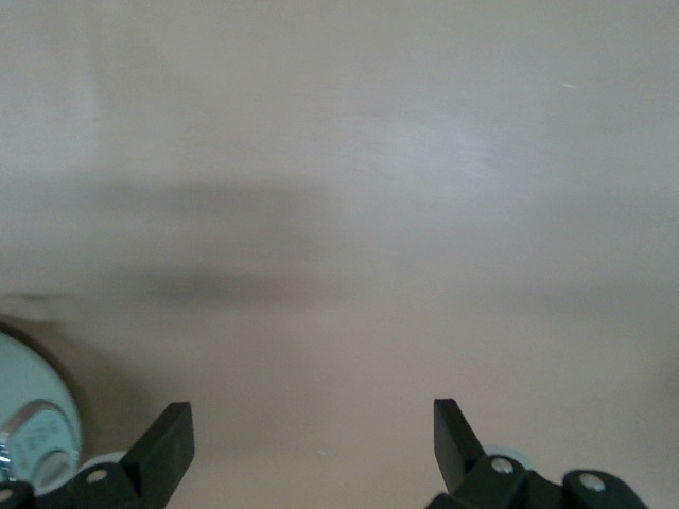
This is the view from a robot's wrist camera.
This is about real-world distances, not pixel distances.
What is the Euclidean distance between the spot at (580, 362) and the spot at (249, 400)? Answer: Somewhere around 37 cm.
Please compare the spot at (580, 362) and the spot at (379, 101) and say which is nearer to the camera. Answer: Looks like the spot at (379, 101).
From where this photo was taken, how far away is the spot at (38, 69)? Answer: The spot at (38, 69) sits about 37 cm away.
I want to know how far the spot at (249, 400) is from the camera. Answer: 44 cm from the camera.
Using depth, how far is the spot at (392, 54) from the spot at (379, 101)? Answer: Estimated: 4 cm.
how far between the spot at (136, 301) and the spot at (316, 101) Answer: Roughly 27 cm in a straight line.
From where this photo was taken, how far away is the spot at (392, 54)? Answer: Approximately 39 cm.
